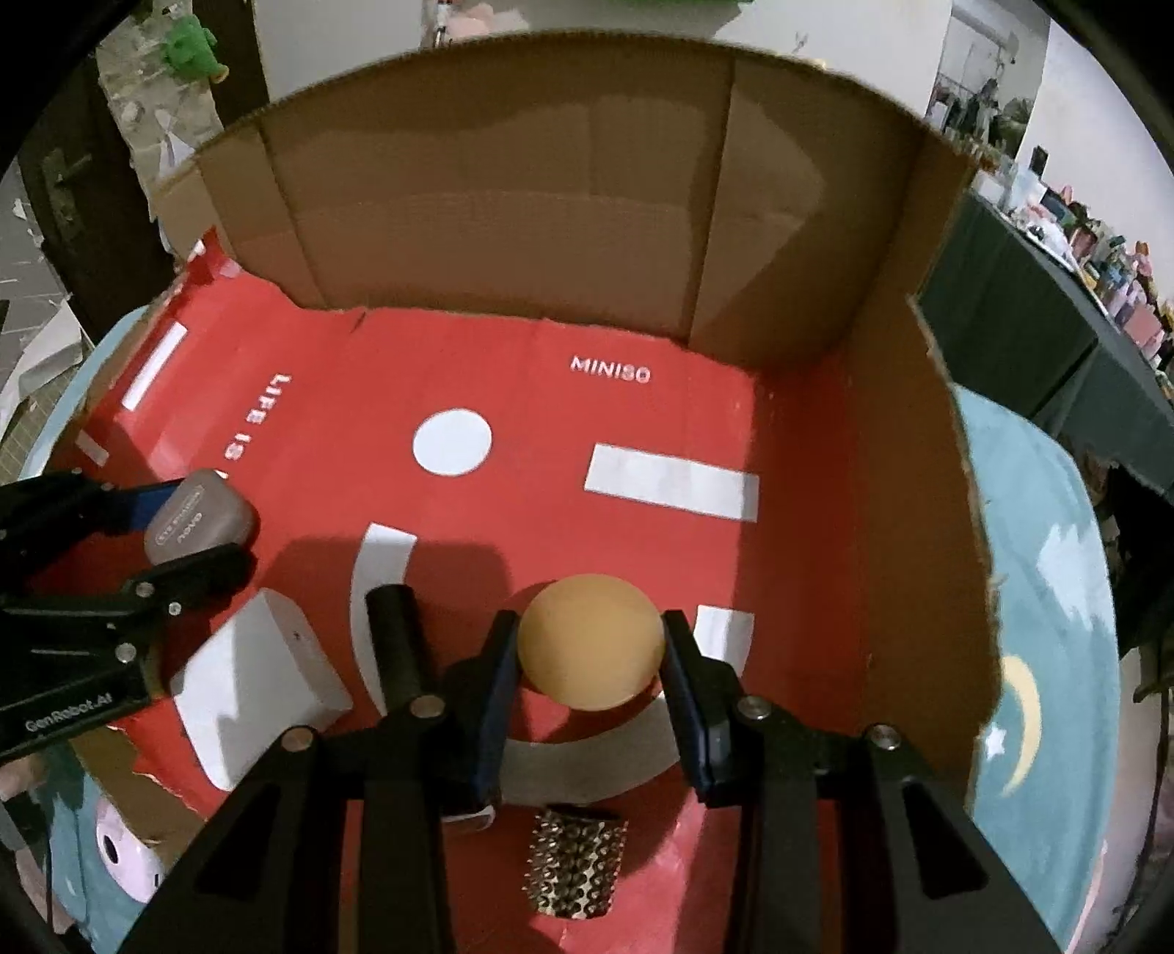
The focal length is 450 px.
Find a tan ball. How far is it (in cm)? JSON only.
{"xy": [591, 643], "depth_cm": 10.7}
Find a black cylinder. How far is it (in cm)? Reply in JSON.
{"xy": [393, 646], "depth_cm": 11.7}
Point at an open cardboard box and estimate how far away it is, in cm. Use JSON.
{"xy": [866, 456], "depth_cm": 13.2}
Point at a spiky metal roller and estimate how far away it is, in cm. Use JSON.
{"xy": [577, 859], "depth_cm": 8.5}
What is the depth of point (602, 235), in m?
0.16
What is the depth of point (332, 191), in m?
0.15
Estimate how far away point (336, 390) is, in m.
0.19
